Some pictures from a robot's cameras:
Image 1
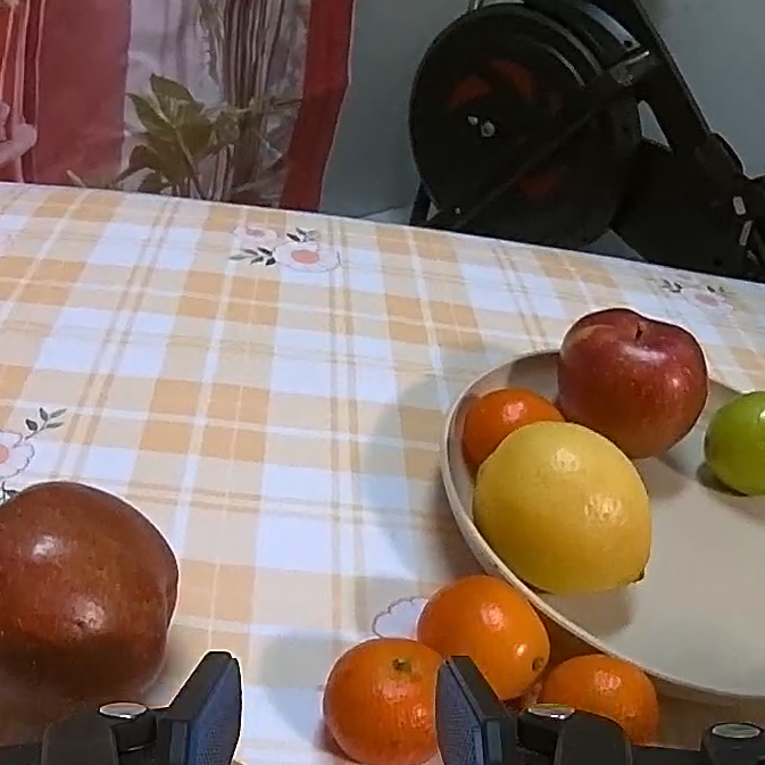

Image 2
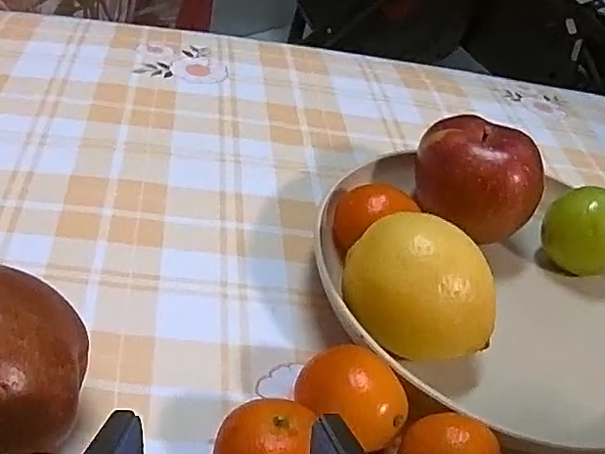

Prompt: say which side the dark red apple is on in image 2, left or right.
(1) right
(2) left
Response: 1

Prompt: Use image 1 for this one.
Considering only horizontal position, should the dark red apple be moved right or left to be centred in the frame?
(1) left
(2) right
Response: 1

